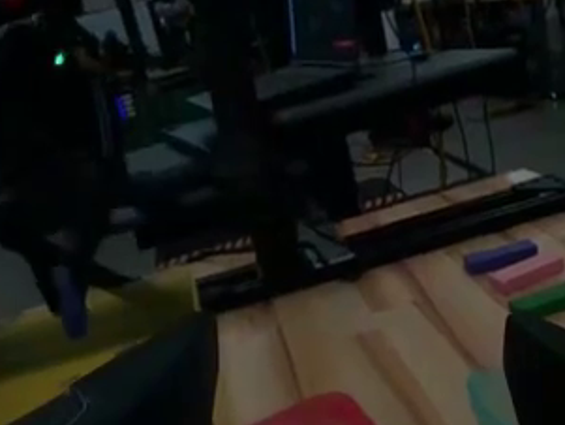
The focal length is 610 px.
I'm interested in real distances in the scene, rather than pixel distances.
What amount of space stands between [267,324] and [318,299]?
0.208 feet

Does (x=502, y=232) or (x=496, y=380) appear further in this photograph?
(x=502, y=232)

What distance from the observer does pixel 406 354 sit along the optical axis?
0.530 metres

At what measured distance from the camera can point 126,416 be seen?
68 millimetres

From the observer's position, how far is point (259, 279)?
71.4 centimetres

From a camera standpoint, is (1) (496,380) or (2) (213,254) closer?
(1) (496,380)

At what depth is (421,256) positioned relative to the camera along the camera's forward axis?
2.306 feet

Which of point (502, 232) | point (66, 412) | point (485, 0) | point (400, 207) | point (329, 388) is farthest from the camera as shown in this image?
point (485, 0)

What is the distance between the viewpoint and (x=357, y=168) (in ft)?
3.454

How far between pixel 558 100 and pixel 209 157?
4.413 meters

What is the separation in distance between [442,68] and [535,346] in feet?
3.381

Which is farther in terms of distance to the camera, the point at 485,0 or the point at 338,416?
the point at 485,0

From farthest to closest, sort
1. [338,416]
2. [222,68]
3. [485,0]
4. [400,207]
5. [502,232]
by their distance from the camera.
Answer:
[485,0]
[400,207]
[502,232]
[222,68]
[338,416]

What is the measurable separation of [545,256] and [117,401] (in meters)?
0.612

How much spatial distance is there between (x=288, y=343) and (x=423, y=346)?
13.4 centimetres

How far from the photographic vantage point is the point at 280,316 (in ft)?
2.130

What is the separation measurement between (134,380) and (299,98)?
984 millimetres

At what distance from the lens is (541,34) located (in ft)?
15.248

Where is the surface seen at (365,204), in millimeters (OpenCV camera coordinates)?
(142, -14, 1047)

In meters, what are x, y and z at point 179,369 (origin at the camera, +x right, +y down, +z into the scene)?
(-0.014, 0.021, 0.083)

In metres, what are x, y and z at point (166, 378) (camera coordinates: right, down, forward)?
(-0.015, 0.022, 0.079)

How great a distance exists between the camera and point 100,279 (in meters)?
0.669

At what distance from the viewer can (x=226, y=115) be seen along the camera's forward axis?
0.629m
